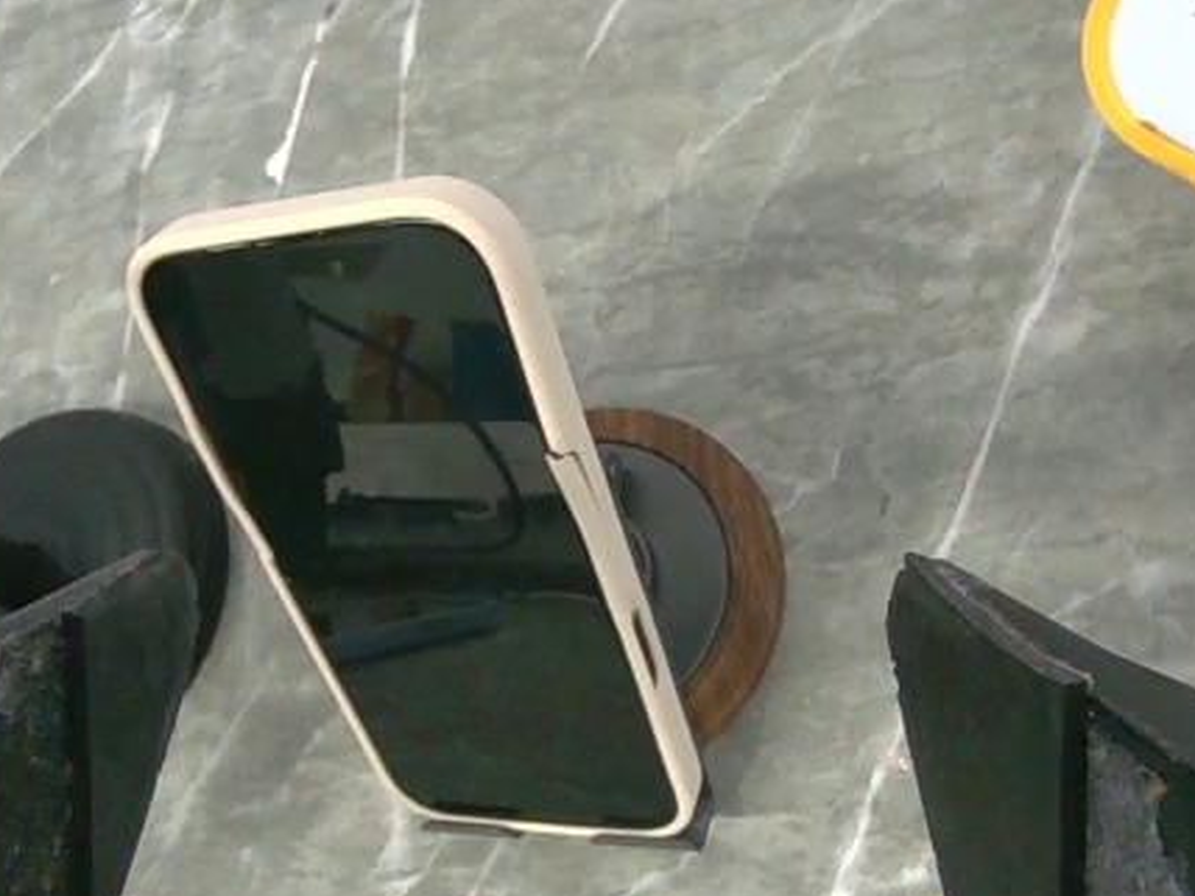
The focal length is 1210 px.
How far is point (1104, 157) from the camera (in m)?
0.297
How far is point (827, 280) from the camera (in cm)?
31.2
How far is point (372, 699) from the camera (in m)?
0.262
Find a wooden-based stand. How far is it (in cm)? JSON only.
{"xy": [724, 570], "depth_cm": 28.4}
